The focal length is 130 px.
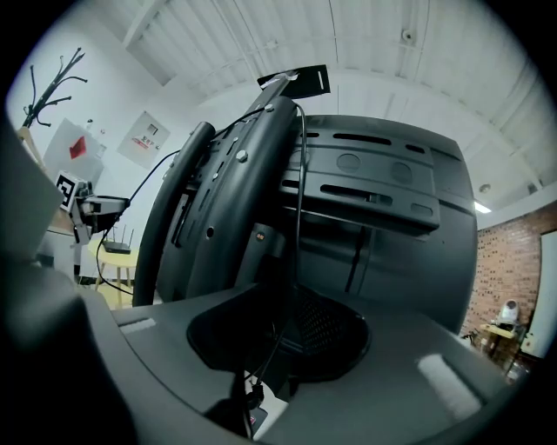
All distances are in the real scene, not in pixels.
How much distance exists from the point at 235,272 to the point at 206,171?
0.717ft

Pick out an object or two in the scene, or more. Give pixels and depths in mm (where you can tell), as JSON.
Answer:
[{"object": "screen stand", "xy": [244, 173], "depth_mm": 132}, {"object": "thin cable", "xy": [301, 173]}]

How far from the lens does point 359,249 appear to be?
0.620ft

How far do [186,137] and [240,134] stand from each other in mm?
2115

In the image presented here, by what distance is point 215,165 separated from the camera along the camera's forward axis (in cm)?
23.4

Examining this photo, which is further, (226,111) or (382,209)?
(226,111)

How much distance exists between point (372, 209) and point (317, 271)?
12.9 cm

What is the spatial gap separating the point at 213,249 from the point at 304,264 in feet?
0.486

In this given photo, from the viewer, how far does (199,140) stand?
9.72 inches

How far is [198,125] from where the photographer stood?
0.246m

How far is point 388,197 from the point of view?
0.384 ft

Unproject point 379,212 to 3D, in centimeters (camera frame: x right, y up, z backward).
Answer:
(10.5, 0.9, -11.9)

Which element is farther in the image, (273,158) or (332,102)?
(332,102)

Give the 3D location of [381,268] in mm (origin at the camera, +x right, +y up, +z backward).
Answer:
(157, -74, -168)

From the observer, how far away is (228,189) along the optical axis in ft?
0.433

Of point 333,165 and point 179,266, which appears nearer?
point 333,165

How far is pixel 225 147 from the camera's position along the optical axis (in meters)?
0.242

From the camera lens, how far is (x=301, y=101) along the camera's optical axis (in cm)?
126.4
